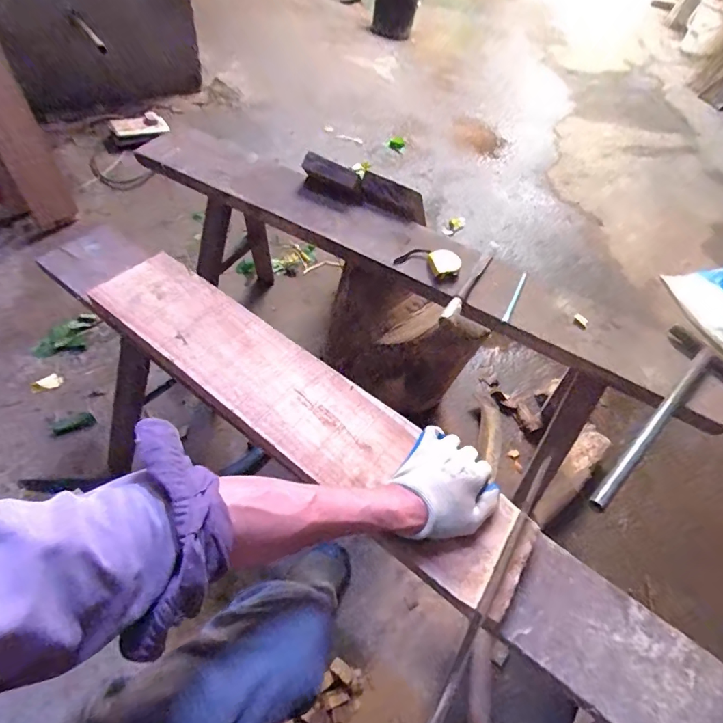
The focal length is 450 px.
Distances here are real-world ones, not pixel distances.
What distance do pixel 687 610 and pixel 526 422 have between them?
51.2 centimetres

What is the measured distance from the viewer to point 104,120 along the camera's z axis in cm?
162.7

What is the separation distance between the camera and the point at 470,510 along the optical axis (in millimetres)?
492

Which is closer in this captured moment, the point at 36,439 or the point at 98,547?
the point at 98,547

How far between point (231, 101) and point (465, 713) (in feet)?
7.462

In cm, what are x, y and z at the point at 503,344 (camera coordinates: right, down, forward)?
(45.3, -5.5, 141.5)

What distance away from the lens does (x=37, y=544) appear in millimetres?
250

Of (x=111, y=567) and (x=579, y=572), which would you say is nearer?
(x=111, y=567)

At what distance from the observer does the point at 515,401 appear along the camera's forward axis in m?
1.253

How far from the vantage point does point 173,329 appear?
629mm

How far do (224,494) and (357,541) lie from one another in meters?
0.661

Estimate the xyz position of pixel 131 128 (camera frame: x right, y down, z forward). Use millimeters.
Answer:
(-858, -871, 1663)

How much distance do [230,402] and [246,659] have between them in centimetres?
28.2

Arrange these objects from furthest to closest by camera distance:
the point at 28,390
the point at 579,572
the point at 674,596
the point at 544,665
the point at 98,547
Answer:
the point at 28,390 > the point at 674,596 > the point at 579,572 > the point at 544,665 > the point at 98,547

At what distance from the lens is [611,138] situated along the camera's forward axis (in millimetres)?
2325

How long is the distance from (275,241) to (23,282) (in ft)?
2.370

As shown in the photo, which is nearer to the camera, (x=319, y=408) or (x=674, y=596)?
(x=319, y=408)

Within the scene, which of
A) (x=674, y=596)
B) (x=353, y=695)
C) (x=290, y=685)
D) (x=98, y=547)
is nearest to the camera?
(x=98, y=547)

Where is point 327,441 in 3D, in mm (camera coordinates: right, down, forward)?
(-42, 101, 560)

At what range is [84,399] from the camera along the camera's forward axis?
3.765 ft

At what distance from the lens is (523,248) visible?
167.9 cm

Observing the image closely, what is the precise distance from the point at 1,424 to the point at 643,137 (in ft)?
9.571

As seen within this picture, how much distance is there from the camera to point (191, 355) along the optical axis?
613 millimetres
